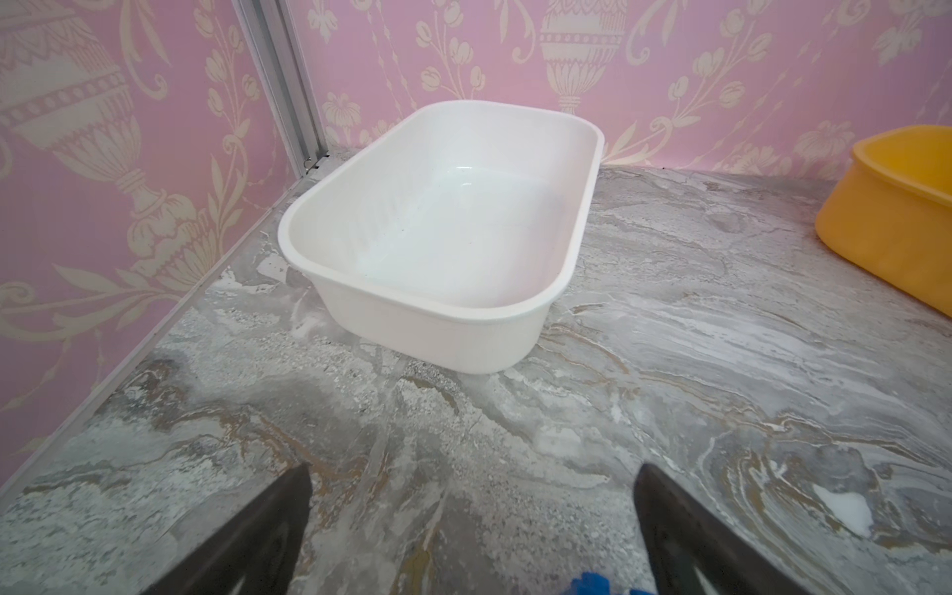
To bring the yellow tub near (867, 213) to the glossy white plastic tub near (434, 238), is the motion to the right or to the left in the image?
Answer:
left
Would the fingertips end up beyond the glossy white plastic tub near (434, 238) if the gripper moved forward exactly 10 inches? True or false?
Answer:
true
